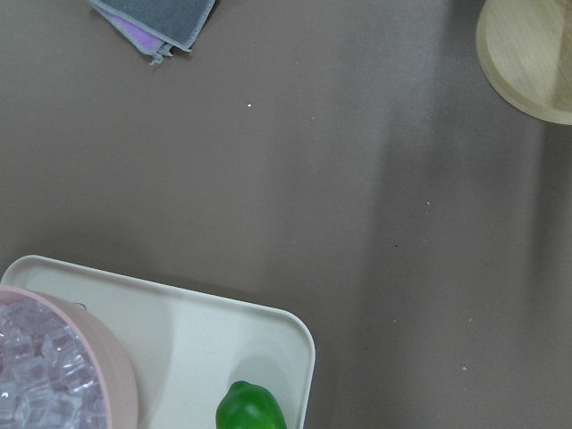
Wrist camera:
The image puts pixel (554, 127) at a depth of 33.0 centimetres.
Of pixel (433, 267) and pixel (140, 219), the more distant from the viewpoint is pixel (140, 219).
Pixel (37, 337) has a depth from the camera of 33.2 centimetres.
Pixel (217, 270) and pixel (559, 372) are 27.8 centimetres apart.
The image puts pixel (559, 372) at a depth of 30.4 centimetres.
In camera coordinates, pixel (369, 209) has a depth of 34.9 centimetres.
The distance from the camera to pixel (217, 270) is 36.7 centimetres.
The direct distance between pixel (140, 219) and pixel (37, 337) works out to 12.7 centimetres.
